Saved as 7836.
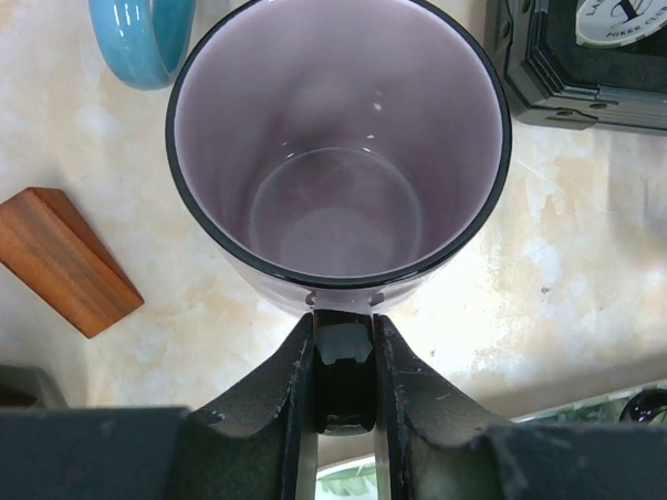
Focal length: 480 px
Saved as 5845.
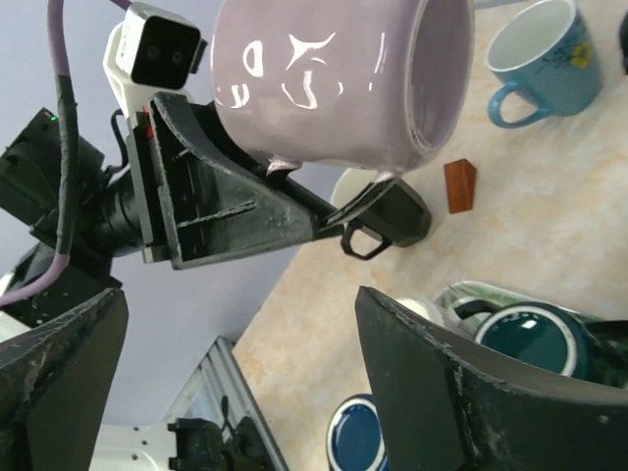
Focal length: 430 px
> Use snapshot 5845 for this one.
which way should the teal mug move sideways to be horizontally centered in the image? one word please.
left
